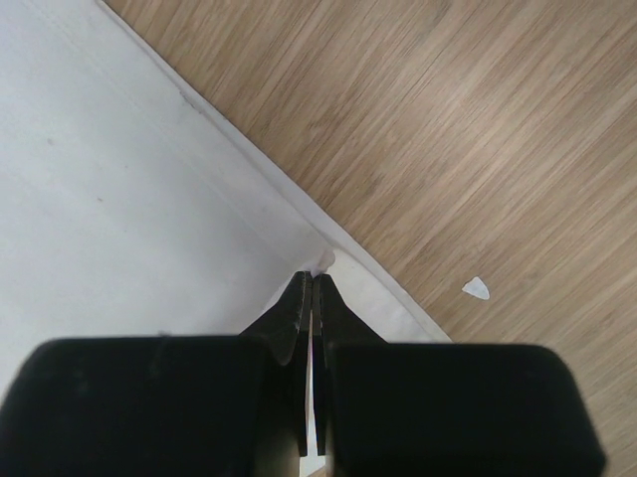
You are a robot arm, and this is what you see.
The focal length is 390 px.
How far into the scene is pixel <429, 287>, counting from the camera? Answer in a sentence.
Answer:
Pixel <429, 287> appears at a camera distance of 7.2 in.
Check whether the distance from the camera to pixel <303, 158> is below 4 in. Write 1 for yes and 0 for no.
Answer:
0
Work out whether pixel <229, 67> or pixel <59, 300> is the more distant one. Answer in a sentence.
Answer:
When pixel <229, 67> and pixel <59, 300> are compared by camera distance, the farther is pixel <59, 300>.
